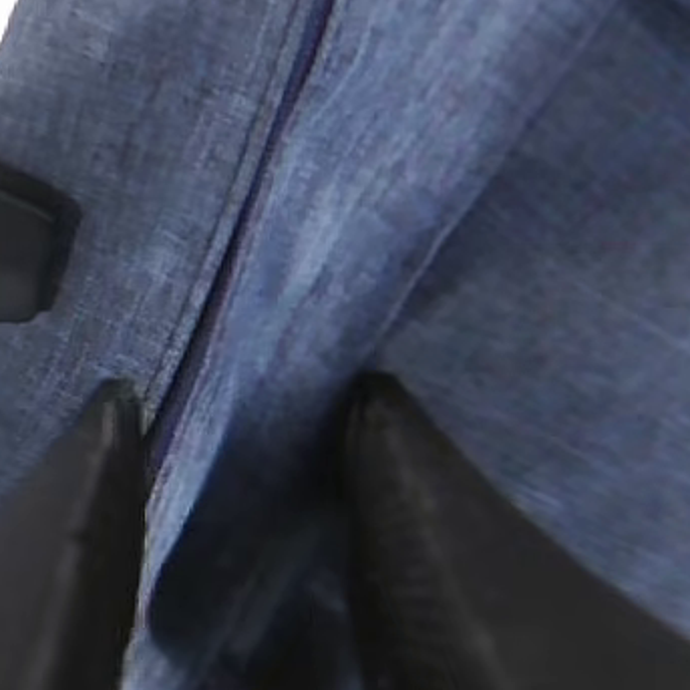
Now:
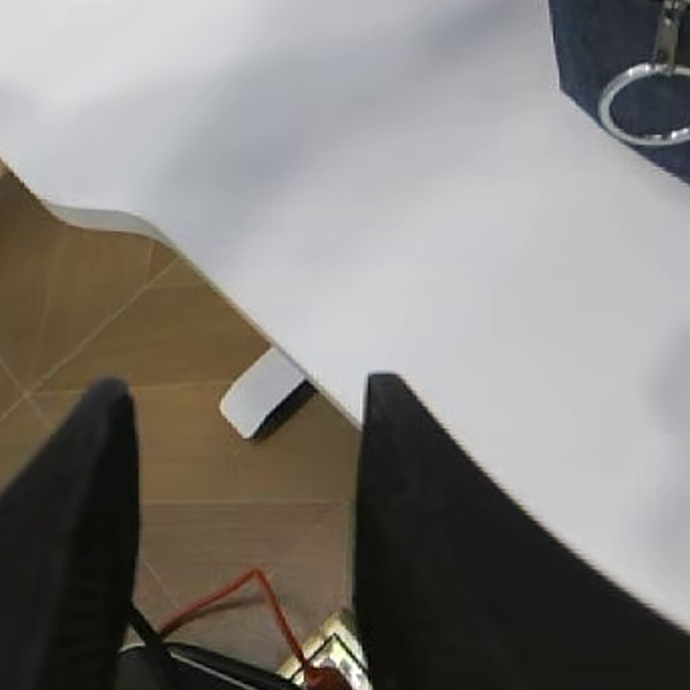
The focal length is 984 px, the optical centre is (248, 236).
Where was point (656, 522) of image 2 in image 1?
out of view
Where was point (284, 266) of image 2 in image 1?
out of view
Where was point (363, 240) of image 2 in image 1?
out of view
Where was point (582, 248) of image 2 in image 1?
out of view
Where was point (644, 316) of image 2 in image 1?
out of view
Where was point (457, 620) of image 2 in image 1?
on the gripper
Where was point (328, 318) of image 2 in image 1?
out of view
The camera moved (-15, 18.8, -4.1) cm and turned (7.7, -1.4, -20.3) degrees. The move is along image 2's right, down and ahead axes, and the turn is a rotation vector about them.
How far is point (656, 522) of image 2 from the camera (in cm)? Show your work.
Same point in image 1: out of view, so can't triangulate
Depth by eye ≈ 26.4 cm
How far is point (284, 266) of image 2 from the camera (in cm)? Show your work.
Same point in image 1: out of view, so can't triangulate
Depth by eye ≈ 35.3 cm
